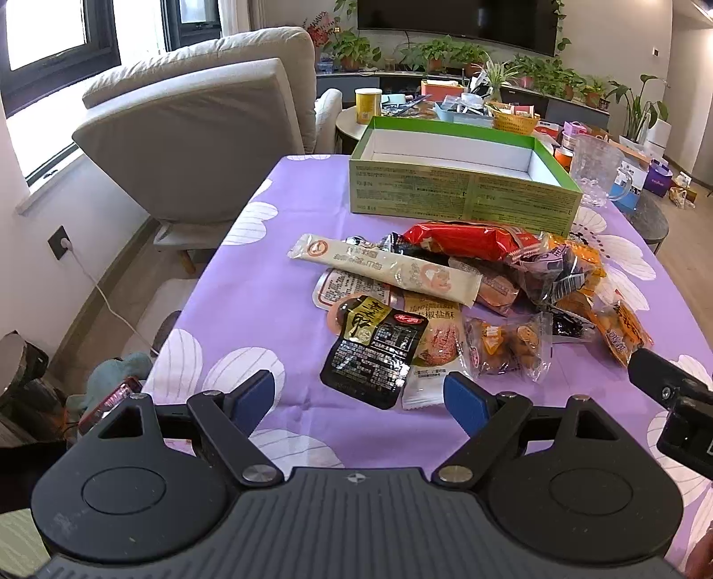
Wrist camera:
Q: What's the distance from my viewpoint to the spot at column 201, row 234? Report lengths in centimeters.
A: I'd say 96.4 cm.
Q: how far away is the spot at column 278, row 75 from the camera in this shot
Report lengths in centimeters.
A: 49.8 cm, roughly.
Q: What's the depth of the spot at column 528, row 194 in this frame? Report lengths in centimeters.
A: Its depth is about 32.7 cm.
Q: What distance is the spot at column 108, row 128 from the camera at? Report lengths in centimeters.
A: Roughly 51.9 cm from the viewpoint.
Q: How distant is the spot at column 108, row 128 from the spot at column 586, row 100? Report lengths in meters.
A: My estimate is 3.089 m.
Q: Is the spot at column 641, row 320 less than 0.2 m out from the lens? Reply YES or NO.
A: NO
